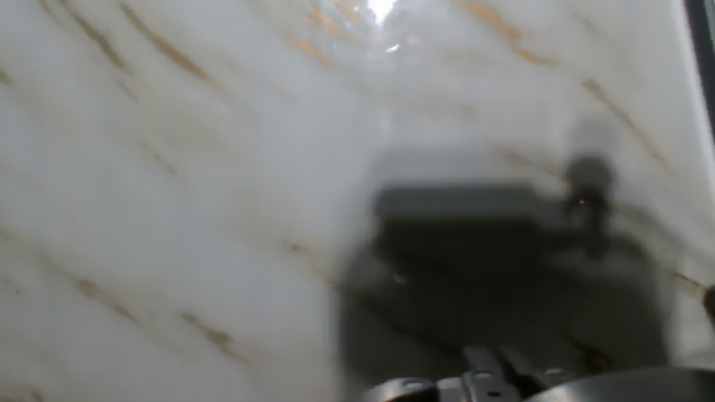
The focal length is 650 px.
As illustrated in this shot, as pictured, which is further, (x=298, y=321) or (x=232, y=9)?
(x=298, y=321)

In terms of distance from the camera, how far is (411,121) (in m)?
0.41

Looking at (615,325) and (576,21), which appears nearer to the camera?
(576,21)

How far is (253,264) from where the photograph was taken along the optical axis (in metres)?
0.43

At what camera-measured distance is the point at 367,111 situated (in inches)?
16.22

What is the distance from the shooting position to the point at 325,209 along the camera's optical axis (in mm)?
425

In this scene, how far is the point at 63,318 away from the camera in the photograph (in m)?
0.45

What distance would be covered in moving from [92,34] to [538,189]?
0.29 meters

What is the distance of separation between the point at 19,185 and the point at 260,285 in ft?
0.54

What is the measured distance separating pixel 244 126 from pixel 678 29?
0.27 metres

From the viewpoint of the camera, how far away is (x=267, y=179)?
42.3 cm

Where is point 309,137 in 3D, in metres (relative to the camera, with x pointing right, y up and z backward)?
(-0.030, 0.040, -0.417)

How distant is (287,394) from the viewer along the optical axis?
450mm

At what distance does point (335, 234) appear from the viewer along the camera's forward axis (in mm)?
428

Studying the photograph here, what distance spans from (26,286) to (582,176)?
370 mm

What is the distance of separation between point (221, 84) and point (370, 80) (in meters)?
0.09

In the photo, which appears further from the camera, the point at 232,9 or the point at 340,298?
the point at 340,298

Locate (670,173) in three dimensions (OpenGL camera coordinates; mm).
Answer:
(199, 17, -411)

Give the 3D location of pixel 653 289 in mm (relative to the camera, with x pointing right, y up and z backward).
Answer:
(195, -58, -426)

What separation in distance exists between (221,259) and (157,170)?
7.0cm

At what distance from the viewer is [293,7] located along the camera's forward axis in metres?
0.40
